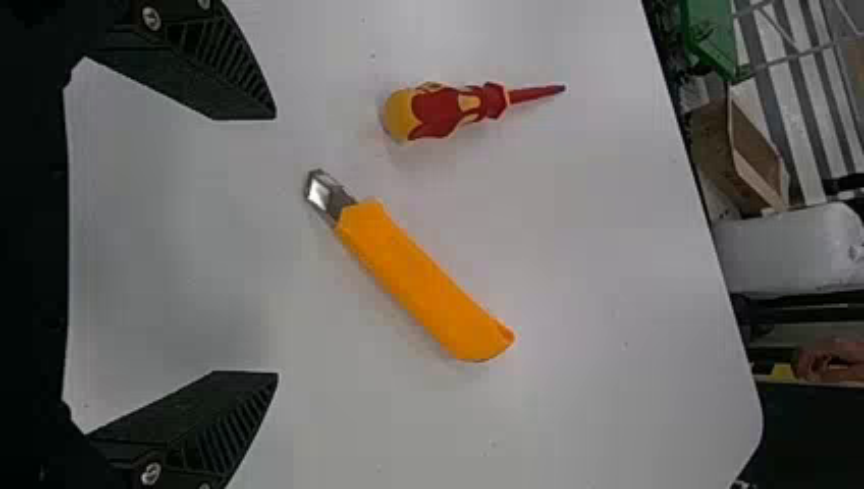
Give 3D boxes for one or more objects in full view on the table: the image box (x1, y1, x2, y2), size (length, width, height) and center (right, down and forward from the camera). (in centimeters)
1. red yellow screwdriver: [383, 82, 566, 143]; [12.5, 2.9, 3.5]; [2.1, -8.6, 28.7] cm
2. orange utility knife: [306, 169, 516, 363]; [14.3, 3.1, 2.5]; [-1.4, 1.7, 24.5] cm

